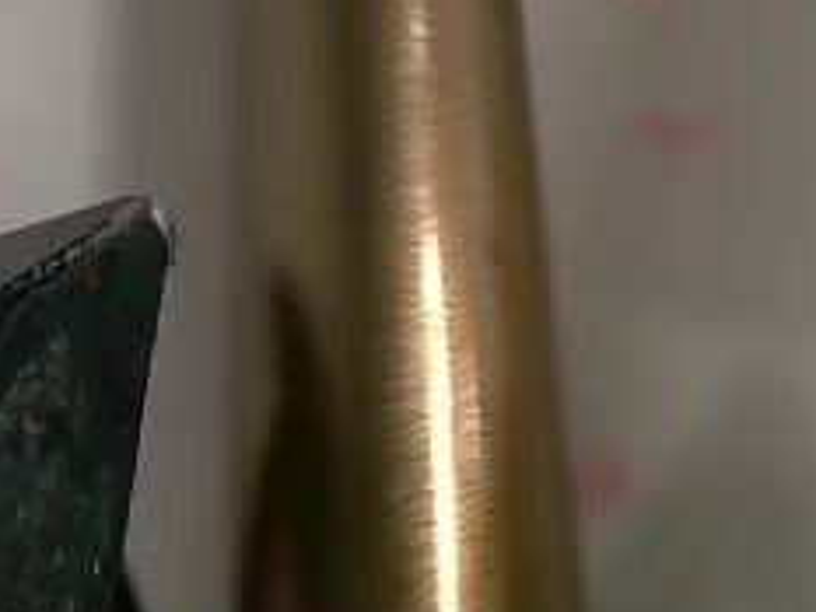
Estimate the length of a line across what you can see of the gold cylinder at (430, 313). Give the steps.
Actual size ≈ 2.6 cm
Edge pixels: (240, 318), (549, 311)
Size in the image = √((549 - 240)² + (318 - 311)²) = 309 px
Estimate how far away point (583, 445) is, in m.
0.128
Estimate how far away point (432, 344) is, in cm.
11.1
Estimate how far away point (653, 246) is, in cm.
13.5
